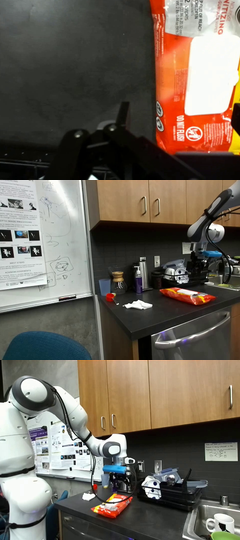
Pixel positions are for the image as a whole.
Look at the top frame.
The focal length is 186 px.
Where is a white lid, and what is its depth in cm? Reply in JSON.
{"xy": [213, 76], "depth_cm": 23.3}
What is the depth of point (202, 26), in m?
0.212
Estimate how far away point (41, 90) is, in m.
0.282
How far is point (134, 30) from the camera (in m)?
0.251
